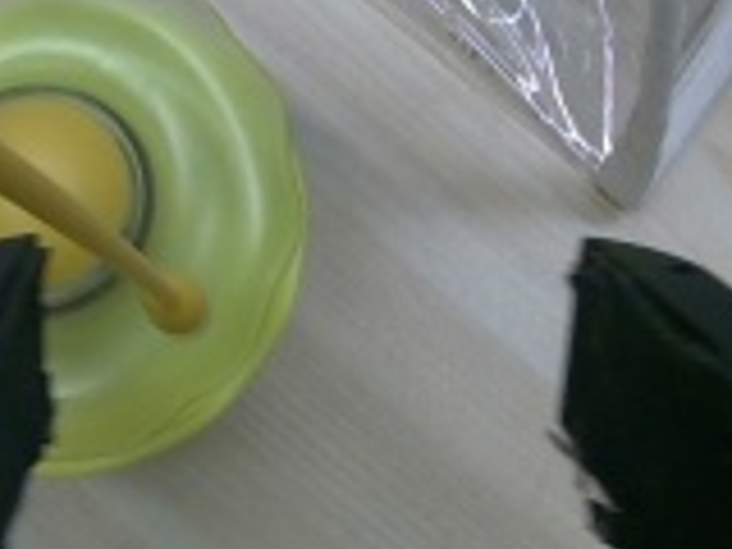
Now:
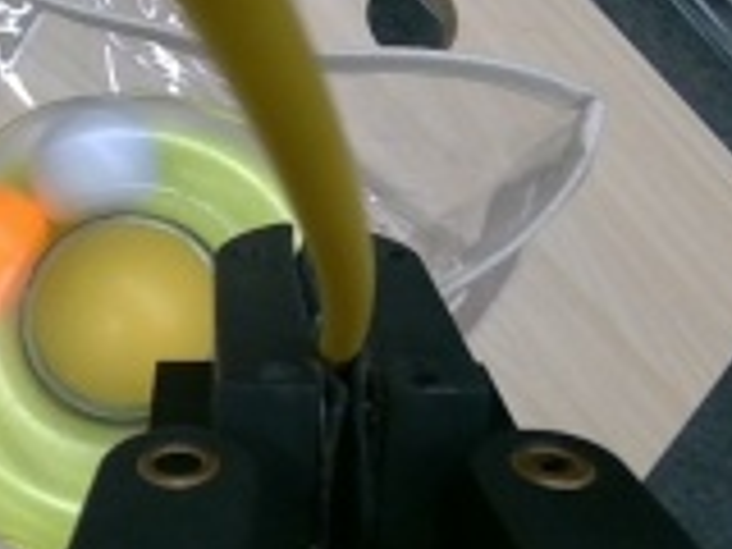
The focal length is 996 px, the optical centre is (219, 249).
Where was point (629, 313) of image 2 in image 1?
out of view
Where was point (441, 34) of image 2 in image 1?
out of view
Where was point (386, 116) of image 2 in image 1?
out of view
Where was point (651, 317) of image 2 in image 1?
out of view
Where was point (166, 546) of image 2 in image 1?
on the gripper
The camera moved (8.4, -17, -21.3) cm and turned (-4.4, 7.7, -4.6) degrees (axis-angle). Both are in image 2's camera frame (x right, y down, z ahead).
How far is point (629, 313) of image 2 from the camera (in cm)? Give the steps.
Match in image 1: out of view, so can't triangulate
Depth: about 51.9 cm
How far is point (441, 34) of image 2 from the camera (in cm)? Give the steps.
Match in image 1: out of view, so can't triangulate
Depth: about 52.5 cm
